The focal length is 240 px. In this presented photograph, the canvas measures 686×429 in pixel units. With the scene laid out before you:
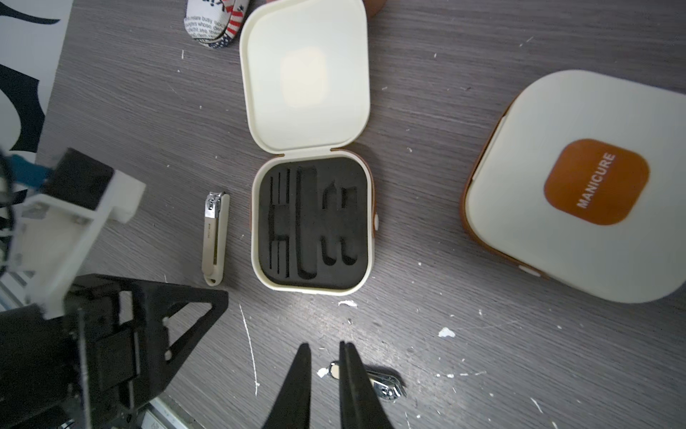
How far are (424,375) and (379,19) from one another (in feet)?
0.884

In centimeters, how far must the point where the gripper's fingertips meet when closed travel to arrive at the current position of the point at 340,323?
11.5

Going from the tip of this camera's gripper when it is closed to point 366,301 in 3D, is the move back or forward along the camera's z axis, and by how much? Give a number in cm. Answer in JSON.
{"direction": "forward", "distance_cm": 10.3}

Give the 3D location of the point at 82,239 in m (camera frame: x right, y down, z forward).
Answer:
(-0.151, 0.014, 0.144)

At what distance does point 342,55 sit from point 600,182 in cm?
17.6

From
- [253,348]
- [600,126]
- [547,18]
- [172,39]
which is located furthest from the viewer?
[172,39]

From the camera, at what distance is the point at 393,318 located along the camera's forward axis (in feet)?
0.625

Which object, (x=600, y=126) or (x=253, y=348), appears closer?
(x=600, y=126)

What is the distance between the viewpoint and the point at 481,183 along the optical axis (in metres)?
0.152

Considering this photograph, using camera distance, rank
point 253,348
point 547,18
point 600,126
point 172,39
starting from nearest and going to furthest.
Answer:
point 600,126 < point 547,18 < point 253,348 < point 172,39

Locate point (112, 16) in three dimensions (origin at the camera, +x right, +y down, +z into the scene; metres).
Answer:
(-0.301, -0.250, 0.324)

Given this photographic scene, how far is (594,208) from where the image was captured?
0.132 m

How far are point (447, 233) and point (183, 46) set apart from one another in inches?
13.31

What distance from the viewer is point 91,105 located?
1.088 feet

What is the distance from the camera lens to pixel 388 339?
19.1 centimetres

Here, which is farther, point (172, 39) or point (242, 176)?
point (172, 39)

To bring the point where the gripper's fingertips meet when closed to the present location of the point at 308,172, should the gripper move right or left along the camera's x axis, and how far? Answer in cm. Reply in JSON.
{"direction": "left", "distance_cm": 2.3}

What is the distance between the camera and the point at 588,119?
13.5 centimetres

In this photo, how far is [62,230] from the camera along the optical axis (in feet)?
0.459

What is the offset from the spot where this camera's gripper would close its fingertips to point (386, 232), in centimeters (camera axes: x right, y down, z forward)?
(4.1, -3.8, 10.0)

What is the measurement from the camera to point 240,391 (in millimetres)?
234

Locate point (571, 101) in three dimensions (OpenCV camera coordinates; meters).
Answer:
(0.137, -0.061, 0.139)

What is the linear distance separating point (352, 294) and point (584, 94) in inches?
7.51

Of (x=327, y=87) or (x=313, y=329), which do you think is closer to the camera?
(x=327, y=87)

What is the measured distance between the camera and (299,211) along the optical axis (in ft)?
0.674

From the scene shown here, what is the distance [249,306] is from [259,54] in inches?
8.26

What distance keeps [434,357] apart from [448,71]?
0.202 metres
